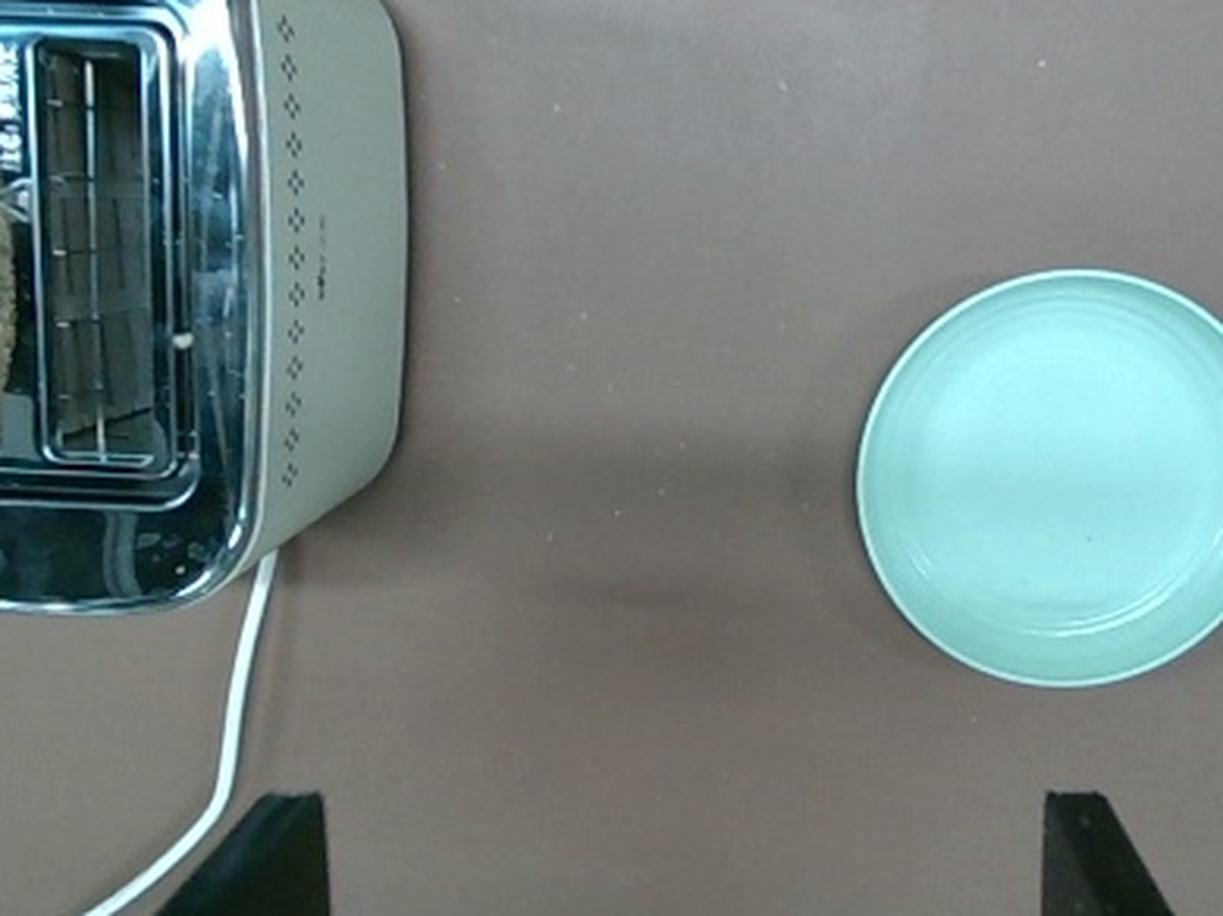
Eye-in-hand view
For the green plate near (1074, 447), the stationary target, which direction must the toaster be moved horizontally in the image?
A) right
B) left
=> A
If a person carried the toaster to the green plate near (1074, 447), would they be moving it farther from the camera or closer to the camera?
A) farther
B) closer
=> A
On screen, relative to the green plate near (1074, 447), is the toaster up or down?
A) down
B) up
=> B
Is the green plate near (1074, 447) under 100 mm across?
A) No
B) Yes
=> A
